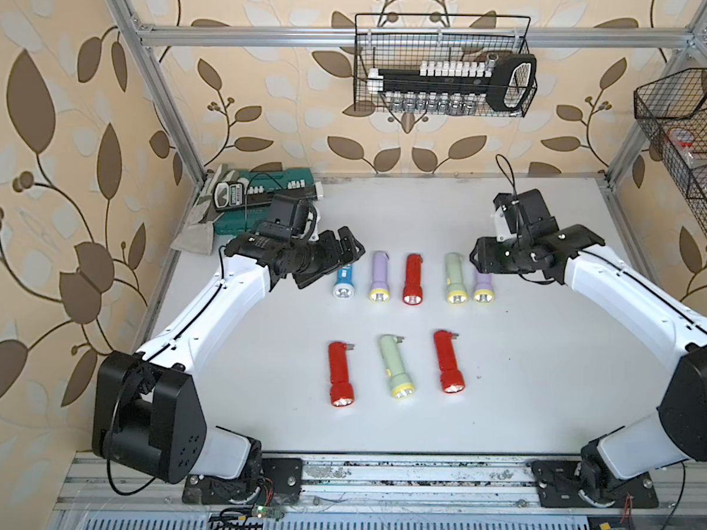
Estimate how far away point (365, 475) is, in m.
0.773
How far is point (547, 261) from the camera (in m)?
0.608
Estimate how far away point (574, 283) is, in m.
0.590
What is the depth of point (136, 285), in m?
0.978
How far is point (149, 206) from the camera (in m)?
1.029
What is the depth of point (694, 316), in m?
0.478
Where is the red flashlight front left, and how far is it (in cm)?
(342, 393), 83.4 cm
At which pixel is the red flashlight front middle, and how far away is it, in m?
(452, 379), 0.850 m
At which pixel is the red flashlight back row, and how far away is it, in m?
(412, 294), 0.963 m
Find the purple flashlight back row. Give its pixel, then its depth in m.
(379, 293), 0.969 m
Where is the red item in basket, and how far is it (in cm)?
(683, 138), 81.6 cm
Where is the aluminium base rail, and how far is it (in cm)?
(347, 500), 74.1 cm
